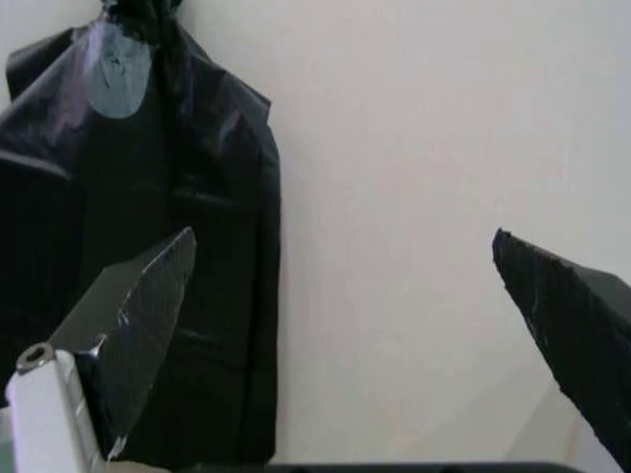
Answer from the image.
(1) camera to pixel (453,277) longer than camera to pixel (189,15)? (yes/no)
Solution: Yes
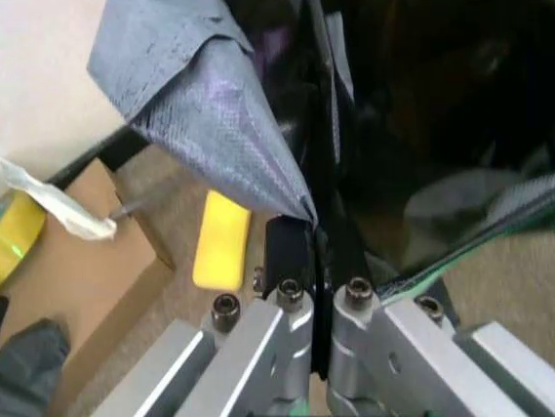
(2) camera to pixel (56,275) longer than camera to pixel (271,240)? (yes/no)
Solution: Yes
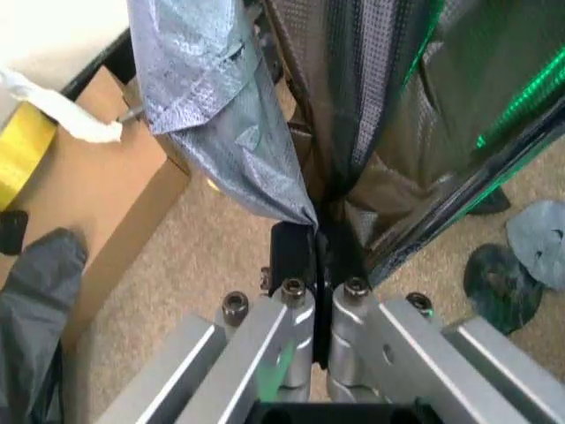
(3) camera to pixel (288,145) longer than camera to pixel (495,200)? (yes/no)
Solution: No
